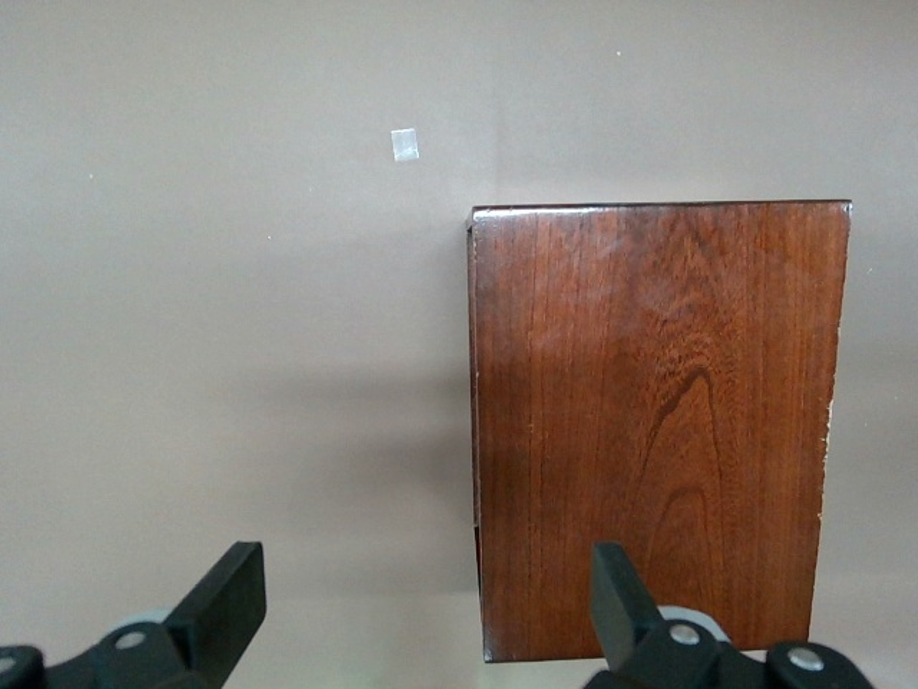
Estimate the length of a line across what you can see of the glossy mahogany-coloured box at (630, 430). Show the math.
Real size ≈ 25.7 cm
Edges: (474, 434), (828, 427)
Apparent size = √((828 − 474)² + (434 − 427)²) = 354 px
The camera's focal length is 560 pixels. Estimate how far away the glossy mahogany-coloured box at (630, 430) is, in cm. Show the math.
Depth = focal length × real size / apparent size = 560 × 25.7 / 354 = 40.7 cm
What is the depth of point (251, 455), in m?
0.606
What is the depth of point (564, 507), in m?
0.404
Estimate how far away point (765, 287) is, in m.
0.380
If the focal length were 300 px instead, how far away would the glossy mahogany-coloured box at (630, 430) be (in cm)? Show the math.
Depth = focal length × real size / apparent size = 300 × 25.7 / 354 = 21.8 cm
